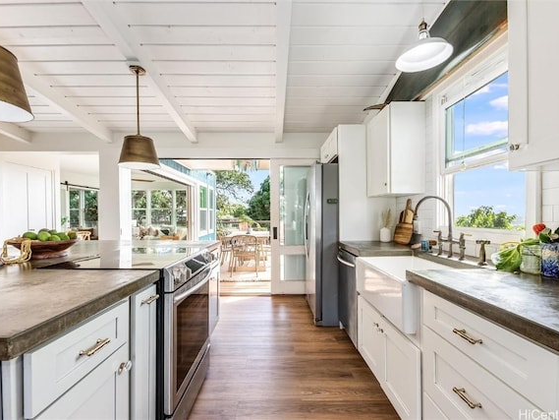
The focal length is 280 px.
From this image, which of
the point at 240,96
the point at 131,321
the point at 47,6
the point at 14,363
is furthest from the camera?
the point at 240,96

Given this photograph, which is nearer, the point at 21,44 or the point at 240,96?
the point at 21,44

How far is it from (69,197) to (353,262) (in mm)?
8137

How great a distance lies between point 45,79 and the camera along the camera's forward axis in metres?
2.66

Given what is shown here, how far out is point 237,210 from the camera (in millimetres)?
11686

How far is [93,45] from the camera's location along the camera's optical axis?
2211 millimetres

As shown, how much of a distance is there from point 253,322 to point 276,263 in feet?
3.62

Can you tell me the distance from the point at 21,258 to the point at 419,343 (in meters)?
1.95

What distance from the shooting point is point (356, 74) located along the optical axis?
2609 mm

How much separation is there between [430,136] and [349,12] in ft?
3.82

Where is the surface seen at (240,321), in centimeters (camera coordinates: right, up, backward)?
(-42, -121, -307)

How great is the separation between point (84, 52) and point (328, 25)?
6.36ft

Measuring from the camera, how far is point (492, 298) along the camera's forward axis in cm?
87

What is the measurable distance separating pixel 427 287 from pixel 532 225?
0.71m

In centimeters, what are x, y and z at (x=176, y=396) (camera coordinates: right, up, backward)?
(-50, -91, -138)

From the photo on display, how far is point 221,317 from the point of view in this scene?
3.20m

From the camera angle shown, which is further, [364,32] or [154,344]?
[364,32]

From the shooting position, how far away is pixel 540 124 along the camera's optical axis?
96 cm

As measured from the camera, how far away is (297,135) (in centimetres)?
398

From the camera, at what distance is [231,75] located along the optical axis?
8.42ft

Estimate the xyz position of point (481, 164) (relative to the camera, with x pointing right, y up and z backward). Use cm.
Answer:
(130, 29, -177)

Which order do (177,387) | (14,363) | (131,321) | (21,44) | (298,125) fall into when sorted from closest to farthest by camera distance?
1. (14,363)
2. (131,321)
3. (177,387)
4. (21,44)
5. (298,125)

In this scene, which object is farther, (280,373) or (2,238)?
(2,238)
